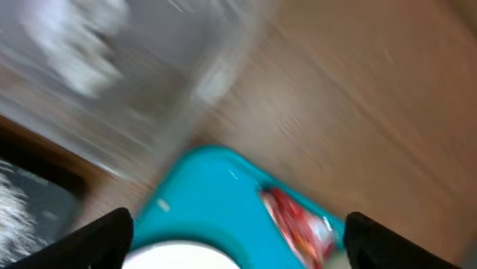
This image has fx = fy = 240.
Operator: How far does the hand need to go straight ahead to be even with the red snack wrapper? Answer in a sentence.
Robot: Only counting the approach direction, the red snack wrapper is forward of the fingertip plane by 16.2 centimeters.
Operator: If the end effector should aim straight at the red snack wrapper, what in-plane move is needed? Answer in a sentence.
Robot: For the TCP to aim directly at the red snack wrapper, the required in-plane correction is 9.2 centimeters right and 18.5 centimeters down.
